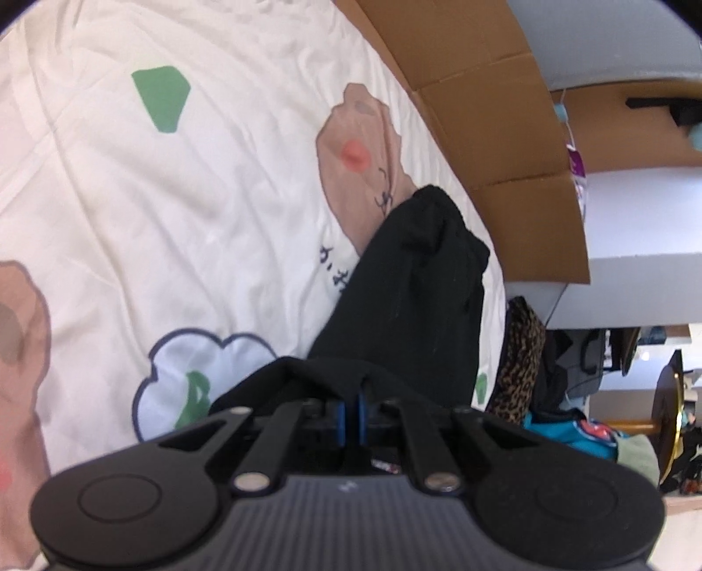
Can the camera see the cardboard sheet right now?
Yes.

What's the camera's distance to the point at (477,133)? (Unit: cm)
47.5 centimetres.

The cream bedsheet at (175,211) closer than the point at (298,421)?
No.

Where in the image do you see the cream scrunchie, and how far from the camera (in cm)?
No cream scrunchie visible.

